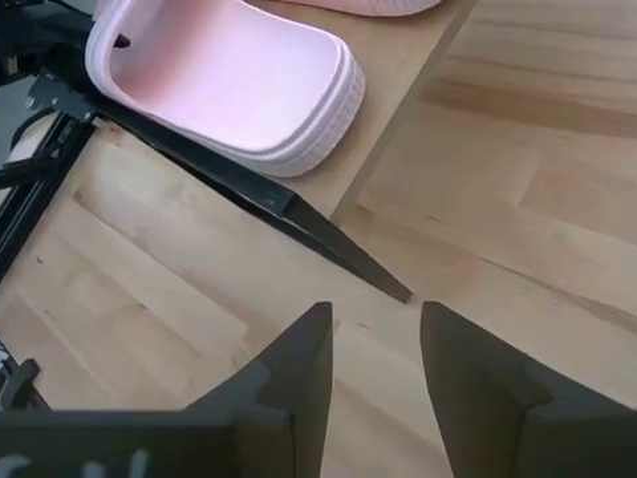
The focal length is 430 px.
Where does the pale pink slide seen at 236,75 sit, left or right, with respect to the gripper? left
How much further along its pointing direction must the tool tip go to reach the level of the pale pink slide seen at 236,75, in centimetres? 15.9
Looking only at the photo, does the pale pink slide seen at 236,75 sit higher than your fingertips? yes
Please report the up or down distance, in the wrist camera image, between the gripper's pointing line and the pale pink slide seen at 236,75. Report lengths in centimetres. 5.9 up
